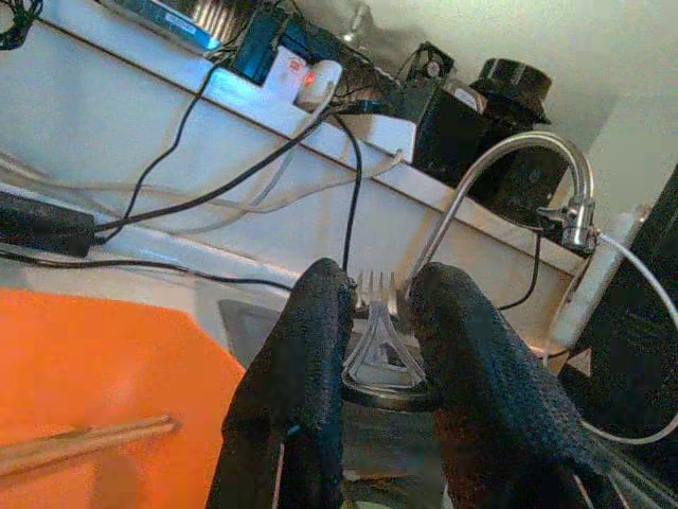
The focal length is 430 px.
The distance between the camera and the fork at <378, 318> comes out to 10 cm.
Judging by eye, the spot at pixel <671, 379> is 57 cm from the camera.
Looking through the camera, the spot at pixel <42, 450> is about 20 cm away.
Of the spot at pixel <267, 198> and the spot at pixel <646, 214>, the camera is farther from the spot at pixel <646, 214>.
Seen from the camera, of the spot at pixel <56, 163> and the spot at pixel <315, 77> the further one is the spot at pixel <315, 77>.
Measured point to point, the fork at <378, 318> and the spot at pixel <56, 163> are 48 cm apart.
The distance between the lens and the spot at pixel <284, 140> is 53 cm.
